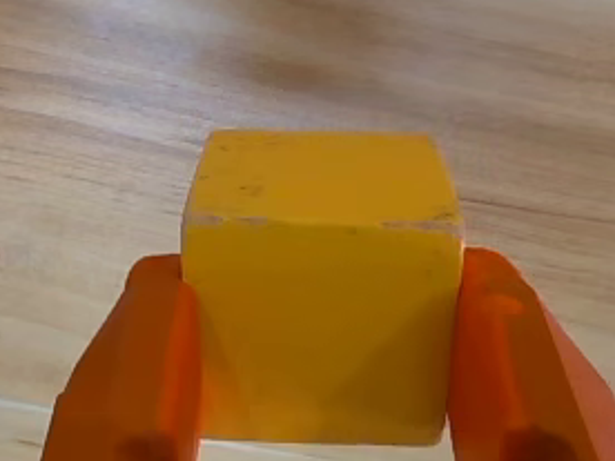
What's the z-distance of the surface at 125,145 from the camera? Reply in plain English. Somewhere near 0.229m.
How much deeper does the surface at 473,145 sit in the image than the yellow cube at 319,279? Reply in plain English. It's 0.106m deeper.
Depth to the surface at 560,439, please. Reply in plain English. It's roughly 0.100m from the lens.
